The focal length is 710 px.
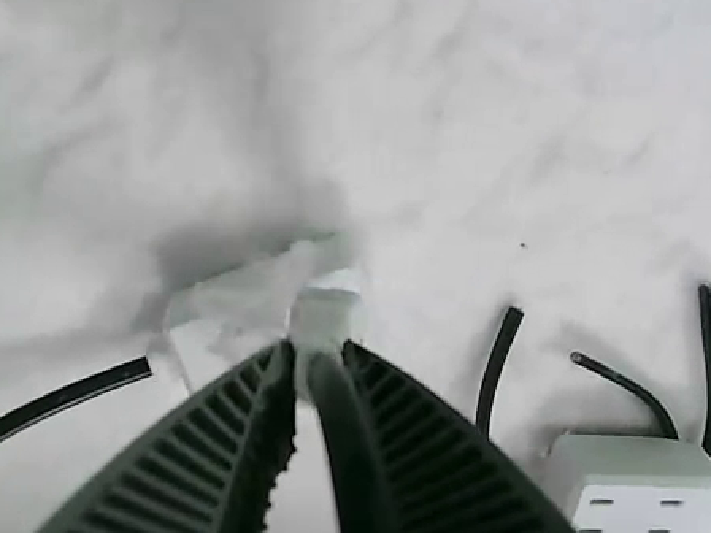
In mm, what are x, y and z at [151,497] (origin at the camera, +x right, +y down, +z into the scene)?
(-25, 29, 90)

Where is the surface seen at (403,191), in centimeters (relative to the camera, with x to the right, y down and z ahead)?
(1.3, -2.0, 18.5)

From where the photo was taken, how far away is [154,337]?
7.37 inches

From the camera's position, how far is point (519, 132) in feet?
0.607

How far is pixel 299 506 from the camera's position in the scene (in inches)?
8.59

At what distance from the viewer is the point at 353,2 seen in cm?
16.4

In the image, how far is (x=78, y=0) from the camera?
153 mm

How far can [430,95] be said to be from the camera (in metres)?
0.176

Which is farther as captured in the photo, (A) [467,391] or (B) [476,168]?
(A) [467,391]

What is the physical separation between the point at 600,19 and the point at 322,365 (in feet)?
0.382

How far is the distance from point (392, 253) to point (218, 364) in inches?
2.12

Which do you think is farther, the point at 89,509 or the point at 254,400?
the point at 254,400

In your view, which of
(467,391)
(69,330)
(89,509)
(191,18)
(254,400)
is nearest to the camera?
(89,509)

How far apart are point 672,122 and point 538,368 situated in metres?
0.079

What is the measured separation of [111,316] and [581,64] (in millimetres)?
136

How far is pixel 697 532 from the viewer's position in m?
0.223

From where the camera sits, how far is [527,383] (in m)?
0.218

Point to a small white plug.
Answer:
(319,314)
